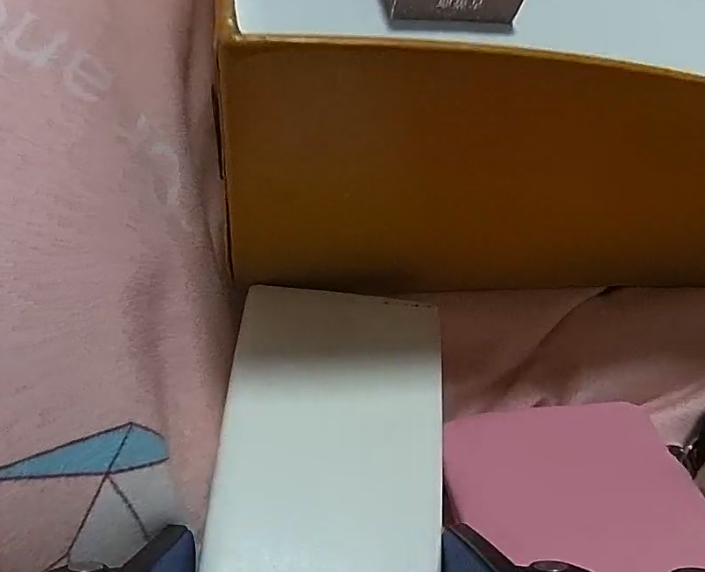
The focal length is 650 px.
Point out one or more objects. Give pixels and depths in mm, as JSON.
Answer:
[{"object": "long white rectangular box", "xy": [332, 482], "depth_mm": 137}]

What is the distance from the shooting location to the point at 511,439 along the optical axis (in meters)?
0.18

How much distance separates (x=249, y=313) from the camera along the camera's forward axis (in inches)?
6.59

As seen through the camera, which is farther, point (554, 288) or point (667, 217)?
point (554, 288)

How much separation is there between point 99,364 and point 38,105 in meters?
0.06

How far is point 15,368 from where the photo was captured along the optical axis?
113 millimetres

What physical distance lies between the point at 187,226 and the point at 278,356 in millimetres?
43

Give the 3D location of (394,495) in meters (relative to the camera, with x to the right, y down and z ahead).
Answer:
(0.009, 0.045, 0.136)

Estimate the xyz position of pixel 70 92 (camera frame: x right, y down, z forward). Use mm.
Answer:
(-66, -49, 143)

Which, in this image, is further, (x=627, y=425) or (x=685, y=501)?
(x=627, y=425)

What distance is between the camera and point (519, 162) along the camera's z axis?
14.0cm

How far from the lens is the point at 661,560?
0.14 m

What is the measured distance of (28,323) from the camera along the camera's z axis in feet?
0.39

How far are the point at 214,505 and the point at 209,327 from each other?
0.05 meters

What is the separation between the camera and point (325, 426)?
147 millimetres

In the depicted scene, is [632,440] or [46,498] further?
[632,440]

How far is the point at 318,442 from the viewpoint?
0.471 ft

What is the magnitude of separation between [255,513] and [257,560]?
0.01 meters
